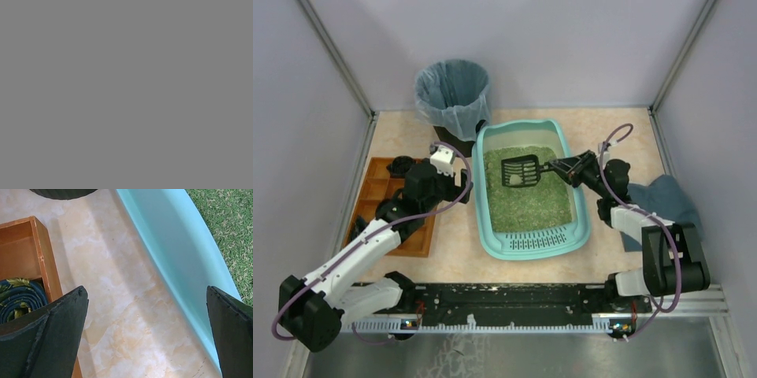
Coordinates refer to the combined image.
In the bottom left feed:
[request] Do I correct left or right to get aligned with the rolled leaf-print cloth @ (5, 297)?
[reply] left
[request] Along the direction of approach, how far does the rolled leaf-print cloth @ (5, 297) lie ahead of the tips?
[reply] 5.7cm
